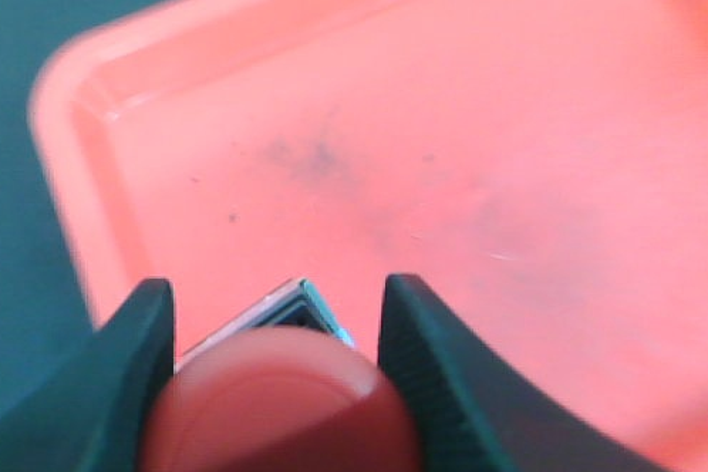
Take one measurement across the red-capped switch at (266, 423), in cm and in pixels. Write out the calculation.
Physical size ≈ 3.5 cm
Opposite edges: (148, 423), (413, 423)
Size in the image = 413 − 148 = 265 px
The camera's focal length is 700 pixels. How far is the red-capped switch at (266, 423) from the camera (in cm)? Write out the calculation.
Depth = focal length × physical size ÷ size in the image = 700 × 3.5 ÷ 265 = 9.2 cm
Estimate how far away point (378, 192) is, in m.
0.309
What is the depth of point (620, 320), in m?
0.283
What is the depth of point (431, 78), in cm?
32.9
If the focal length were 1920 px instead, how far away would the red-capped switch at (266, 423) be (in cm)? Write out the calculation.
Depth = focal length × physical size ÷ size in the image = 1920 × 3.5 ÷ 265 = 25.4 cm
